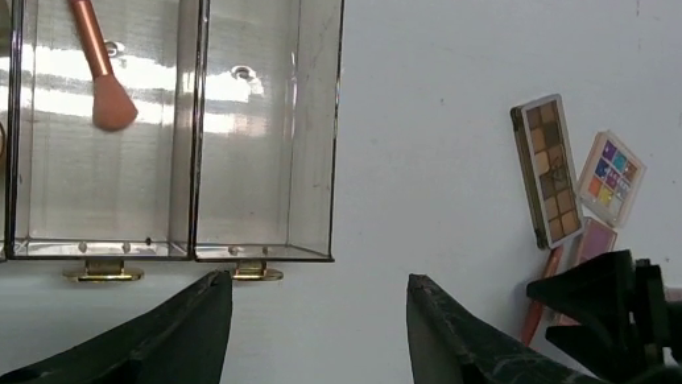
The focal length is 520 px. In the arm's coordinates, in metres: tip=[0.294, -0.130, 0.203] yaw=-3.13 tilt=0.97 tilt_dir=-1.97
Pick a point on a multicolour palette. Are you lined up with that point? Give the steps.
Multicolour palette: pixel (614, 173)
Where the gripper would land if lowered vertically: (198, 252)
Offset right in the picture ≈ 0.412 m
Offset up in the picture ≈ 0.058 m
Picture right, in the arm's axes = (cos(yaw), sin(yaw)) = (cos(-3.13), sin(-3.13)) = (-1.000, -0.012)
Picture up, in the arm's axes = (-sin(yaw), cos(yaw)) = (0.012, -1.000)
Move = offset right × picture right + offset up × picture up = 0.412 × (-1.000, -0.012) + 0.058 × (0.012, -1.000) = (-0.411, -0.063) m
New position = tip + move = (0.294, -0.130) + (-0.411, -0.063) = (-0.117, -0.193) m
Length of the move = √((-0.411)² + (-0.063)²) = 0.416 m
Lined up (within 0.02 m)? 0.416 ≥ 0.02, so no
